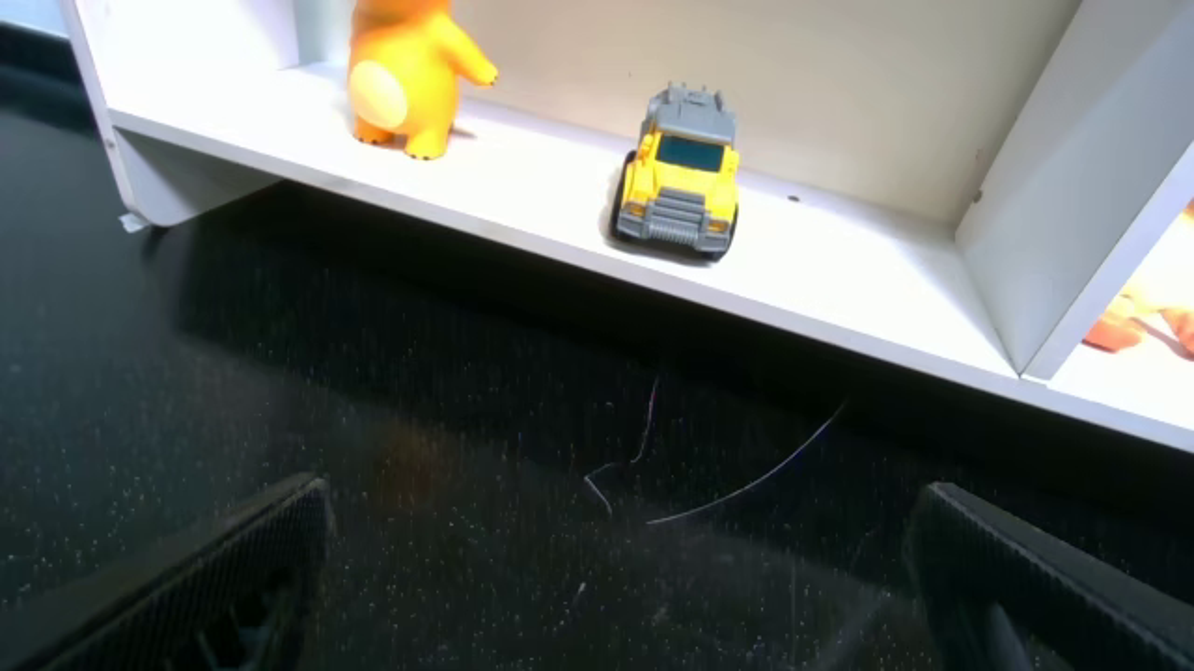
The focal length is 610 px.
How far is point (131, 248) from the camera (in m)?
0.41
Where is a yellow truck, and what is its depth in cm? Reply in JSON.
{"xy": [678, 189], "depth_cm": 28.8}
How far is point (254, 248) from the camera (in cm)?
43.4
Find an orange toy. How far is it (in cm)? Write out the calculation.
Pixel: (413, 47)
Endpoints: (349, 80), (495, 80)
Apparent size = 495 - 349 = 146 px
Actual size ~ 8.5 cm
Depth = focal length * actual size / apparent size = 610 * 8.5 / 146 = 35.5 cm
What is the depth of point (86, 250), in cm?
39.9
